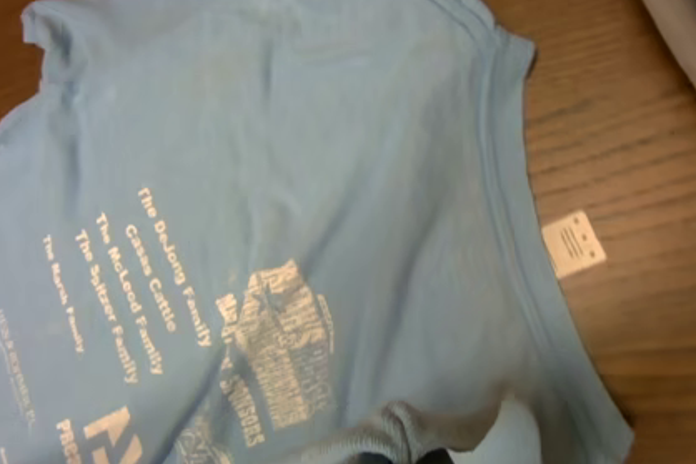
The width of the small white label is 2.2 cm.
The actual distance between the cloth located at [243, 193] and the small white label located at [575, 243] is close to 19.0 cm.
